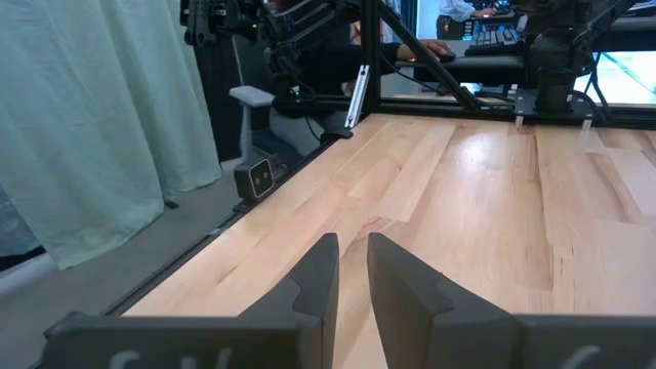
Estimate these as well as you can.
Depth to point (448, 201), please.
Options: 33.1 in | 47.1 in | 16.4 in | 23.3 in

16.4 in

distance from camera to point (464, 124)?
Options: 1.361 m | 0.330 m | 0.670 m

0.670 m

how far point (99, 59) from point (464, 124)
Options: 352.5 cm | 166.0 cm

166.0 cm

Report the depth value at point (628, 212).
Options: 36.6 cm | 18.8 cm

36.6 cm

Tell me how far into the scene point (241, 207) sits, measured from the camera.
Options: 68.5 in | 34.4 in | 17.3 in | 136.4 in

17.3 in

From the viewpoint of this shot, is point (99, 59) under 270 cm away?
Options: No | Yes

Yes

